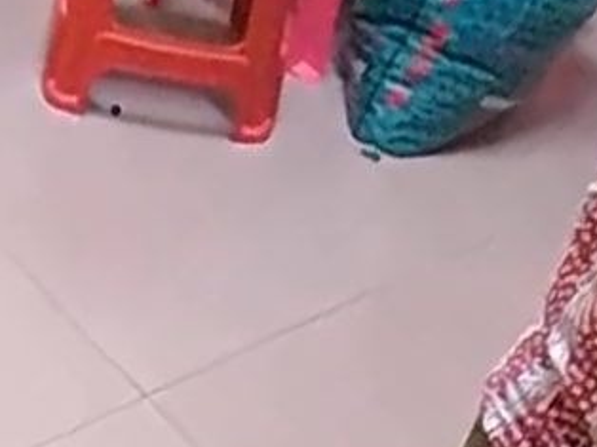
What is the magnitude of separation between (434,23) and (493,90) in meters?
0.14

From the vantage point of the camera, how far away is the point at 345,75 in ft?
6.13

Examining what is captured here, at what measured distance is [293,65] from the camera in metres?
1.95

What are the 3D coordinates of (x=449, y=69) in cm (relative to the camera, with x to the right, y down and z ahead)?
(21.4, -21.9, 182.0)

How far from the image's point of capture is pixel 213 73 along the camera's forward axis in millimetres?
1855

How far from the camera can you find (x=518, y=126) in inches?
73.08

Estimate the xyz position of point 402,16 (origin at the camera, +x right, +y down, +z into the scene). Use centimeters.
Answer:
(14.7, -29.5, 181.5)

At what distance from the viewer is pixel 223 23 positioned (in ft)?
6.49

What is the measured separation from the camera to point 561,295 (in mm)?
821

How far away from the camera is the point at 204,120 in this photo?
1.87 metres

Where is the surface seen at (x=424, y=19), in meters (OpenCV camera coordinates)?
(0.177, -0.287, 1.798)

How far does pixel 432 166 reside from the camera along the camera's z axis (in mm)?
1866

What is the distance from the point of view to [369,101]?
5.999ft
